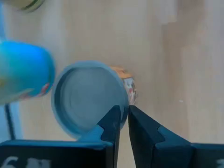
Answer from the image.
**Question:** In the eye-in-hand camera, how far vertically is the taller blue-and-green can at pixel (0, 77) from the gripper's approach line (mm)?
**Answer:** up: 20

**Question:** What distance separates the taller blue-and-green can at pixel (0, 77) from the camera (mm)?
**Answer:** 122

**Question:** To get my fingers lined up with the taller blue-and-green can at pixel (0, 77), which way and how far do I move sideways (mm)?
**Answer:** left: 99

